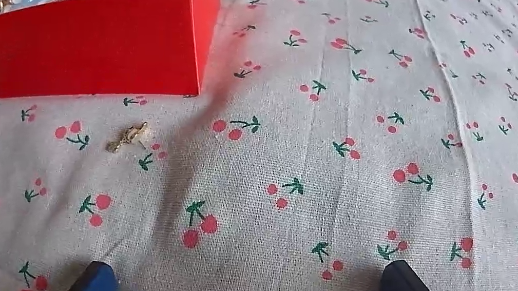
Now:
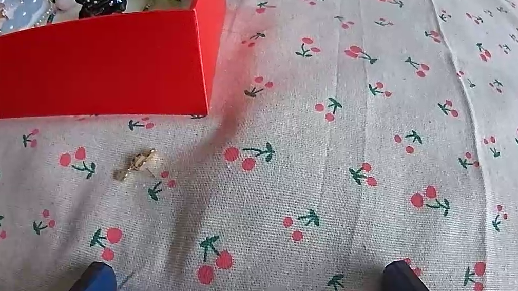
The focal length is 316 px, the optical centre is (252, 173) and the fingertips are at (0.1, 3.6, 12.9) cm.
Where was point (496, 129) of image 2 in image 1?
[478, 116]
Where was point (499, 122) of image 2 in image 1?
[482, 110]
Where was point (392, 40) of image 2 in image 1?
[376, 35]
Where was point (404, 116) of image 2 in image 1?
[387, 99]
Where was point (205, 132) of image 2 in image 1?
[195, 108]
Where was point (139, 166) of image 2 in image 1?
[131, 138]
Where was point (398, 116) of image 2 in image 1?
[380, 99]
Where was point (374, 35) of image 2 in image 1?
[359, 30]
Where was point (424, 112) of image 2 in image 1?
[406, 96]
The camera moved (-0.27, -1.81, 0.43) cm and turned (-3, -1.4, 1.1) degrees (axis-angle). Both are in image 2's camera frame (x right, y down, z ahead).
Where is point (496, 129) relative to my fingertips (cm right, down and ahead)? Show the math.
Match in image 1: (478, 116)
Lens distortion: too large to triangulate
Estimated depth ≈ 13.5 cm
Right of the camera ≈ 13.5 cm
Down from the camera ≈ -2.4 cm
From the fingertips = (right, down, depth) − fingertips = (13.5, -2.4, 13.5) − (0.1, 3.6, 12.9) = (13.4, -6.0, 0.6) cm
If I closed now, would that point be between the fingertips? no
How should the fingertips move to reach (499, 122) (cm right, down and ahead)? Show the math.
Match in image 1: (482, 110)
Lens distortion: too large to triangulate
Estimated depth ≈ 13.7 cm
Right of the camera ≈ 14.0 cm
Down from the camera ≈ -2.9 cm
From the fingertips = (right, down, depth) − fingertips = (14.0, -2.9, 13.7) − (0.1, 3.6, 12.9) = (13.9, -6.5, 0.8) cm
If I closed now, would that point be between the fingertips? no
